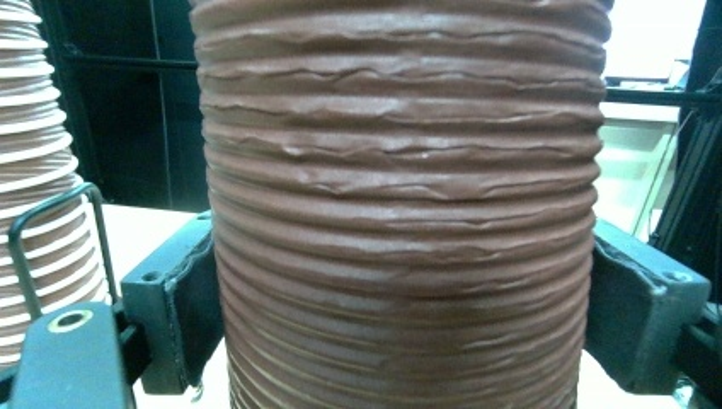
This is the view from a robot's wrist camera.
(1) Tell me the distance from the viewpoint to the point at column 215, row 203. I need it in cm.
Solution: roughly 6.4 centimeters
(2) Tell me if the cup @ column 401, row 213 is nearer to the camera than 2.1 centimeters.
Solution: no
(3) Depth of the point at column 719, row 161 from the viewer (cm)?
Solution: roughly 102.7 centimeters
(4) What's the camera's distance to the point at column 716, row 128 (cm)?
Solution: roughly 101.4 centimeters
